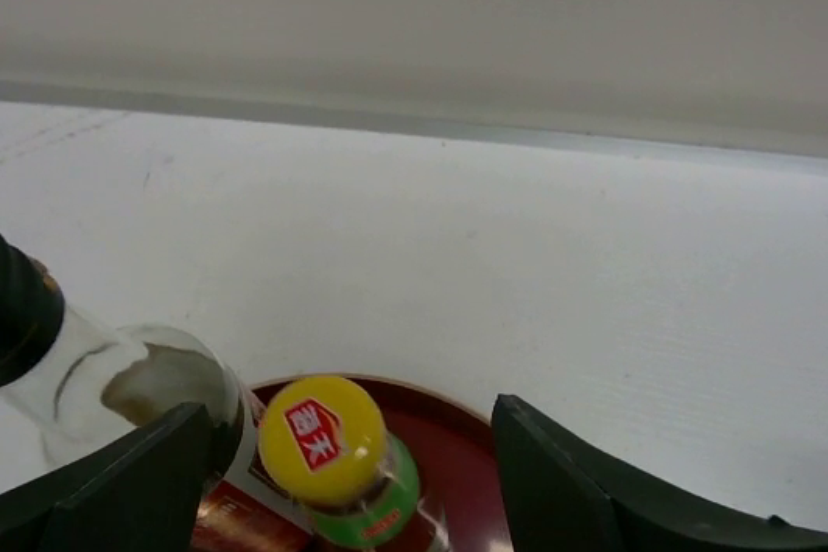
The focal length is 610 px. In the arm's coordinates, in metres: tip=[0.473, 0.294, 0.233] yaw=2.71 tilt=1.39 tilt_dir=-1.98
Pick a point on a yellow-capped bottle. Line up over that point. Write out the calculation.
Yellow-capped bottle: pixel (322, 439)
Going straight down, the gripper lands at: (361, 435)
Gap right in the picture ≈ -0.011 m
Gap up in the picture ≈ -0.001 m
Picture right, in the arm's axes = (cos(yaw), sin(yaw)) = (cos(2.71), sin(2.71)) = (-0.908, 0.418)
Picture up, in the arm's axes = (-sin(yaw), cos(yaw)) = (-0.418, -0.908)
Move = gap right × picture right + gap up × picture up = -0.011 × (-0.908, 0.418) + (-0.001) × (-0.418, -0.908) = (0.010, -0.004) m
New position = tip + move = (0.473, 0.294) + (0.010, -0.004) = (0.483, 0.290) m
Distance to move = √(0.010² + (-0.004)²) = 0.011 m
Lined up before moving (within 0.02 m)? 0.011 < 0.02, so yes
